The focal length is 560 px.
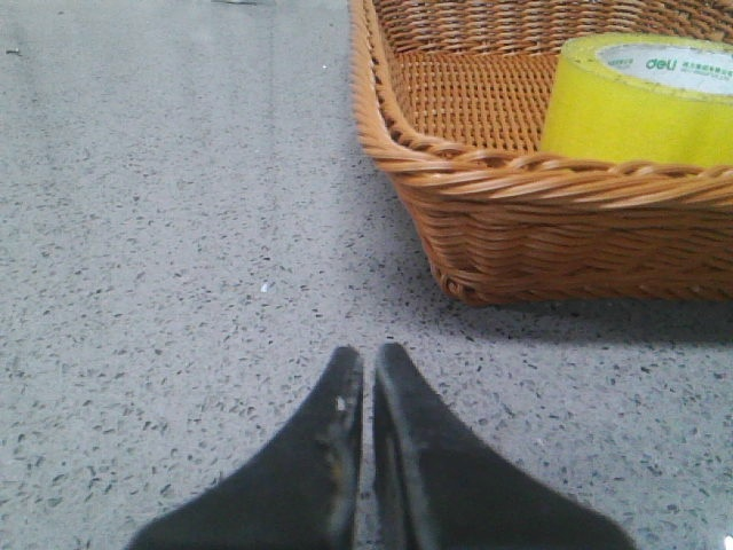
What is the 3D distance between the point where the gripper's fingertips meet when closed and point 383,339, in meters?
0.07

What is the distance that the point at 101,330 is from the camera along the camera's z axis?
0.619ft

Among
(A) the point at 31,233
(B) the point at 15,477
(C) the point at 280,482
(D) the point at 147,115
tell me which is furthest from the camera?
(D) the point at 147,115

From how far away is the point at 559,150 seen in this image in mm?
248

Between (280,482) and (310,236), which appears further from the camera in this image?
(310,236)

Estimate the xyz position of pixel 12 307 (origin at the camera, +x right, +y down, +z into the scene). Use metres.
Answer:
(-0.122, 0.019, 0.196)

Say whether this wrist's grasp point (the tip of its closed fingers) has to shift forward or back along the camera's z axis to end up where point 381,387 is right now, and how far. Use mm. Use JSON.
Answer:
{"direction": "back", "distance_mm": 22}

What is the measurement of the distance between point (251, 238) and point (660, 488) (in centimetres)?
16.6

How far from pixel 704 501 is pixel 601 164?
0.300ft

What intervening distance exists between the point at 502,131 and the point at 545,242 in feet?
0.53

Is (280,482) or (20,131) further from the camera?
(20,131)

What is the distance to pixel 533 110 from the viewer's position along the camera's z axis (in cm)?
34.1

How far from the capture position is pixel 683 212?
15.5 centimetres

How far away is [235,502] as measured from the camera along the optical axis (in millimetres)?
59

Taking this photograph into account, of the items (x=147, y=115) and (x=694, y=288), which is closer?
(x=694, y=288)

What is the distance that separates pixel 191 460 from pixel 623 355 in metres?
0.14

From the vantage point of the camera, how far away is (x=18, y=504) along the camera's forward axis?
13.9 centimetres

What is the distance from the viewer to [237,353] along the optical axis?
0.600 feet

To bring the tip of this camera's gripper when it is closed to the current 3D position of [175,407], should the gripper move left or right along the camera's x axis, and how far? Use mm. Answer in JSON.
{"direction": "left", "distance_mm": 55}

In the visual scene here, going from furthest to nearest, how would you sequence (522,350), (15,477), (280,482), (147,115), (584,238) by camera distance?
(147,115)
(522,350)
(584,238)
(15,477)
(280,482)

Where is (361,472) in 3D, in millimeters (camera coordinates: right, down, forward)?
(-1, 36, 93)

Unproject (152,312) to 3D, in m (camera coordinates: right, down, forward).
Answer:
(-0.074, 0.021, 0.197)

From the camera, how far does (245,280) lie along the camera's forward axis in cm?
21.4

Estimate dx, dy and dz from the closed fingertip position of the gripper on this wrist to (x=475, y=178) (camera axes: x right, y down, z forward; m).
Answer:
(0.029, -0.052, 0.031)

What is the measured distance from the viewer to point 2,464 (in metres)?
0.15

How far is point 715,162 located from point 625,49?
0.302 feet

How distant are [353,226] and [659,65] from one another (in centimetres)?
17.2
